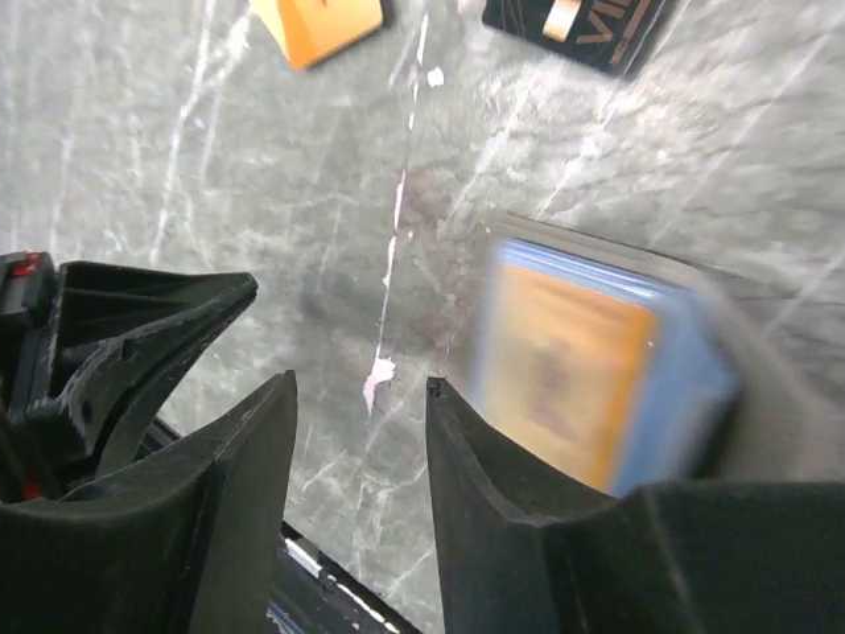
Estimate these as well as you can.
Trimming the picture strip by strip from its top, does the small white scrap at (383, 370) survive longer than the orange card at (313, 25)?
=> Yes.
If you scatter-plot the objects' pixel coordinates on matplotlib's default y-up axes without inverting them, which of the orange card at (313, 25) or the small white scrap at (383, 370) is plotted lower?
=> The orange card.
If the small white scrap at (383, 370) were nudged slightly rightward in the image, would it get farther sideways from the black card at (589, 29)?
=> No.
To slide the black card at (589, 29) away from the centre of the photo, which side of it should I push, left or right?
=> Left.
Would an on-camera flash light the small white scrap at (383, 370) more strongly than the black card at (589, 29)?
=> No.
